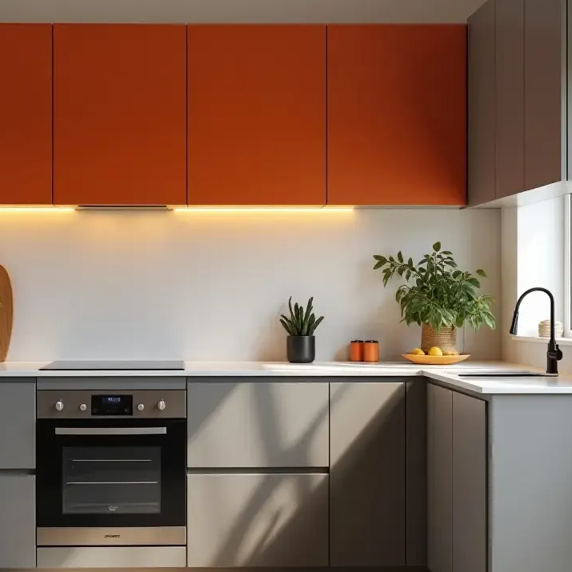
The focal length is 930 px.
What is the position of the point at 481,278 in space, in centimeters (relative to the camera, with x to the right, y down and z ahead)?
(92, -4, 447)

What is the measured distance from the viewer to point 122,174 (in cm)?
403

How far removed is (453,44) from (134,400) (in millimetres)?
2066

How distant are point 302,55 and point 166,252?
109cm

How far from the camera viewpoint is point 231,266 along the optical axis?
4385mm

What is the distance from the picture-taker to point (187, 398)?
377 cm

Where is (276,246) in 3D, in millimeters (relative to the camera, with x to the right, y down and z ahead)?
(-46, -188, 4406)

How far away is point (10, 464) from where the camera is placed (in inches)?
145

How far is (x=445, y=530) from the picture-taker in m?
3.52

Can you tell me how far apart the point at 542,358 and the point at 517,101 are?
1101mm

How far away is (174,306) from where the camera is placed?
4.36 m

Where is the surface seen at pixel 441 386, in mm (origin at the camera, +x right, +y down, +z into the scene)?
(594, 384, 3609)

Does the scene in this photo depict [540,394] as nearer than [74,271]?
Yes

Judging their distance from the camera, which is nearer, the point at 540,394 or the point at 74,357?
the point at 540,394

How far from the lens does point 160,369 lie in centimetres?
382

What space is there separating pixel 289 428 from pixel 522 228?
140 cm

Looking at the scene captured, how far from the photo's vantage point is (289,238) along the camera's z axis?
14.5ft

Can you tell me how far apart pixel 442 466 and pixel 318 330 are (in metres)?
1.06

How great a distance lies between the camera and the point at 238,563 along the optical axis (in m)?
3.75

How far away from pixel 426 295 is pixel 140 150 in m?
1.42

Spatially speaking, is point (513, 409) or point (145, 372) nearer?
point (513, 409)
